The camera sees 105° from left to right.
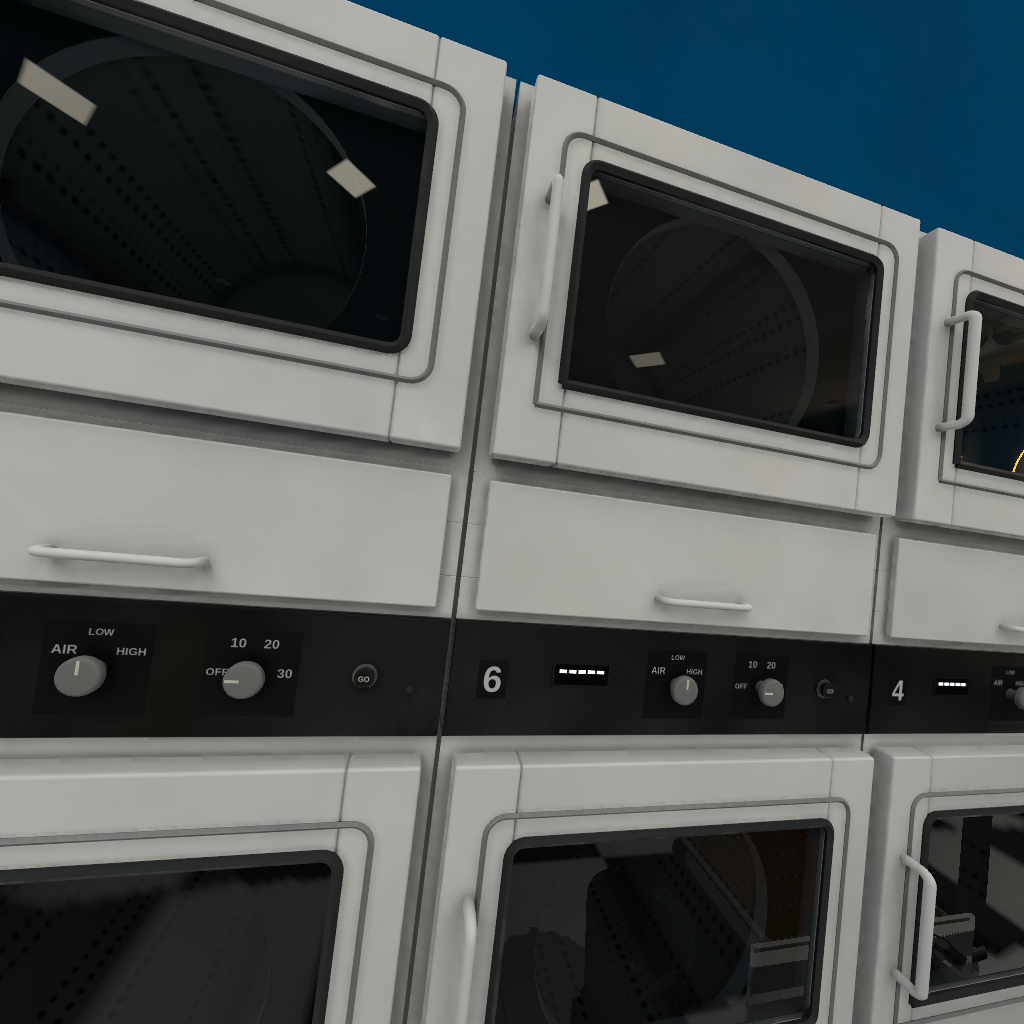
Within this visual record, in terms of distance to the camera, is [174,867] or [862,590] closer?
[174,867]

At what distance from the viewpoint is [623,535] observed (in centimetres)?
54.9

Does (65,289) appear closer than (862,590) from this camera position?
Yes

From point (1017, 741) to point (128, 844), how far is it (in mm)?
1403

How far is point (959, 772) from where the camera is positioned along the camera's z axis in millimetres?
661

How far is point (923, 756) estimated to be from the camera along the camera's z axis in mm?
646

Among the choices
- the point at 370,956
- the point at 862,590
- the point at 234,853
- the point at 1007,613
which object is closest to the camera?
the point at 234,853

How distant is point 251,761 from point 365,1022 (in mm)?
332

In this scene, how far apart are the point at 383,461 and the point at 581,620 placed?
34.3 centimetres

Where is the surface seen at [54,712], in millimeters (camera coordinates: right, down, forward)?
(-482, 211, 411)

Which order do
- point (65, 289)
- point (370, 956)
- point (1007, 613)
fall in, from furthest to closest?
point (1007, 613) > point (370, 956) > point (65, 289)

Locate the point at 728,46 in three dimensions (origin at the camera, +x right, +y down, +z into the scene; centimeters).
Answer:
(37.0, -79.6, 66.7)

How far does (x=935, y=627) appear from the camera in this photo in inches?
26.75

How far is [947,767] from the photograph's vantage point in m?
0.655

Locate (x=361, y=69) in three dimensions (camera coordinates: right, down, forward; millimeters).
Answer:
(-176, -517, 456)

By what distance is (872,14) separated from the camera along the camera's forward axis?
0.738 meters

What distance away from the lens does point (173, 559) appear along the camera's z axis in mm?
405

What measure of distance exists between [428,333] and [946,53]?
1.236 meters

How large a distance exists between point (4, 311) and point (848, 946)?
136.2 cm

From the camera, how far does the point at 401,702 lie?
0.489 metres

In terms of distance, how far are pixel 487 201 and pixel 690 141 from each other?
32.1cm

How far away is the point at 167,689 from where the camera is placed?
43.4cm
